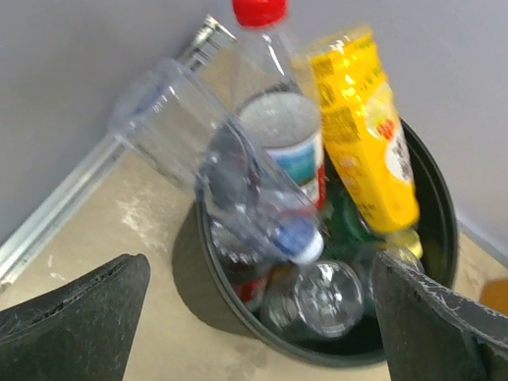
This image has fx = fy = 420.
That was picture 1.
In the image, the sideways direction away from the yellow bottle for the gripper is left.
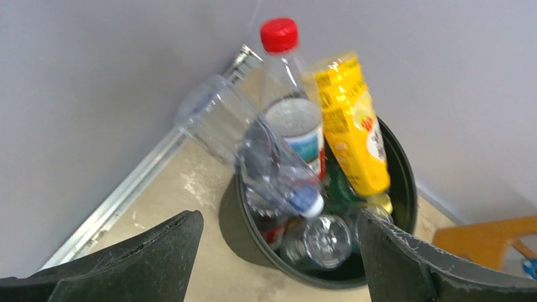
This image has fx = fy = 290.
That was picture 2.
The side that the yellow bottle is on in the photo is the right.
